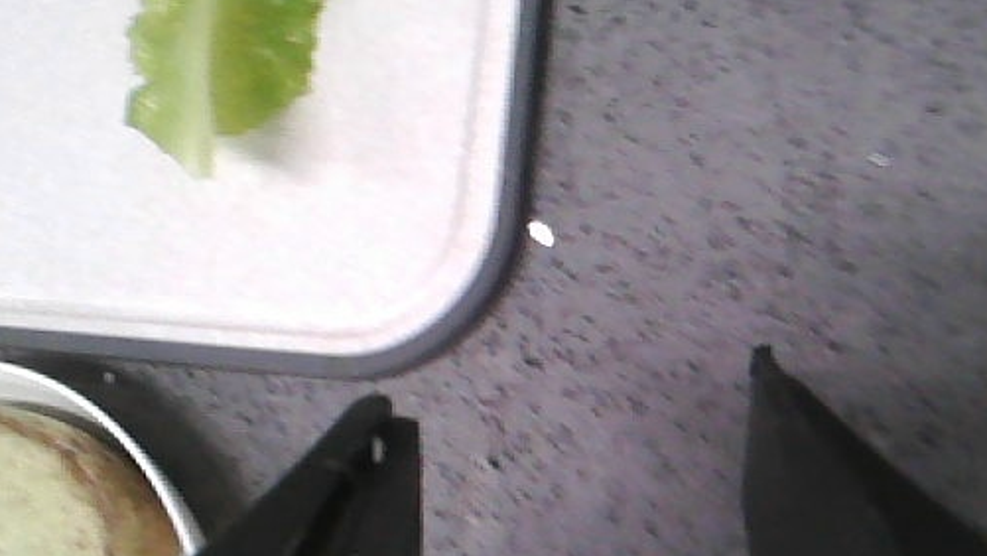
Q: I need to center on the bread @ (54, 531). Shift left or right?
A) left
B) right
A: A
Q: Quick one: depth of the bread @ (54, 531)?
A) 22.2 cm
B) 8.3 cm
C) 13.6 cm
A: A
